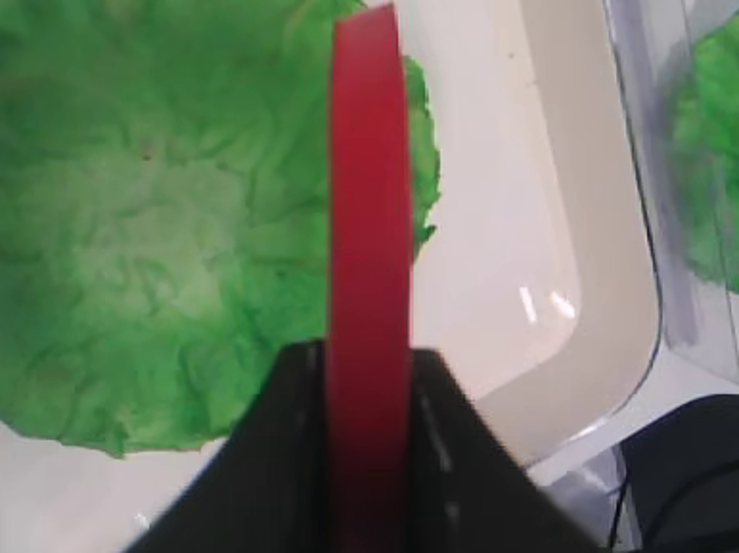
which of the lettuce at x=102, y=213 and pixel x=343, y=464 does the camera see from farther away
the lettuce at x=102, y=213

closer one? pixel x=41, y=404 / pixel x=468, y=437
pixel x=468, y=437

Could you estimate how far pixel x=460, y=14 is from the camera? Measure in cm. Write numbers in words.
twenty-four centimetres

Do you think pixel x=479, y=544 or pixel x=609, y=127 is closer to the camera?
pixel x=479, y=544

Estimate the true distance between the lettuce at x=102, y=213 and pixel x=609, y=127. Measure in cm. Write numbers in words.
fourteen centimetres

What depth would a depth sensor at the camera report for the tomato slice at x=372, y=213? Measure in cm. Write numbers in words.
nine centimetres

